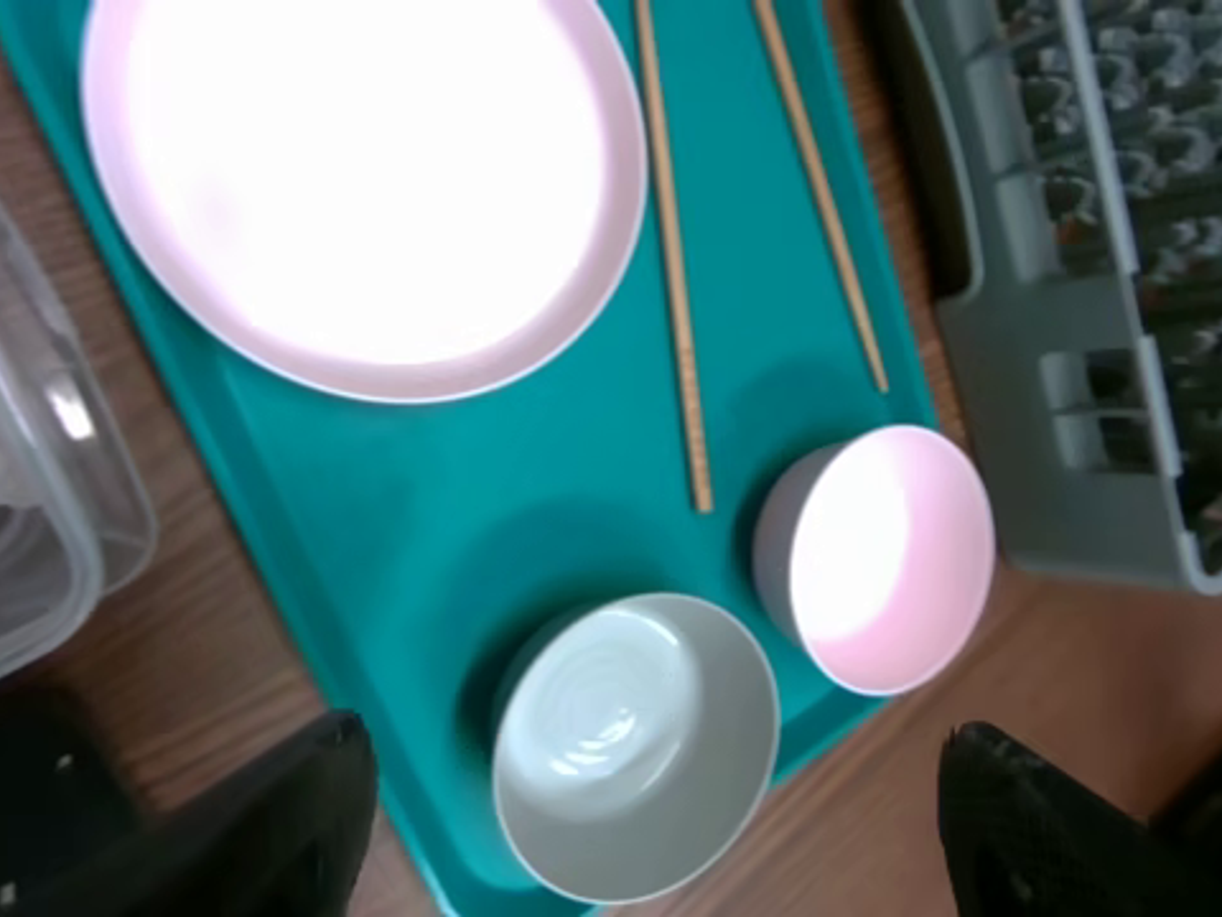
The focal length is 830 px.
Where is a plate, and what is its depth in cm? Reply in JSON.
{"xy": [372, 164], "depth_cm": 29.9}
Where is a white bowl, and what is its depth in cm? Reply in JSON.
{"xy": [640, 722], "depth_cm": 35.9}
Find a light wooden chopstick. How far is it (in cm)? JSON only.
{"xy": [770, 39], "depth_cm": 37.3}
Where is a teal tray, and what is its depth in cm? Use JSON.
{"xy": [446, 520], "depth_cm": 32.2}
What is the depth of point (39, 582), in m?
0.260
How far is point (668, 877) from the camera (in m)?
0.330
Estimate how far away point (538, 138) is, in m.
0.325
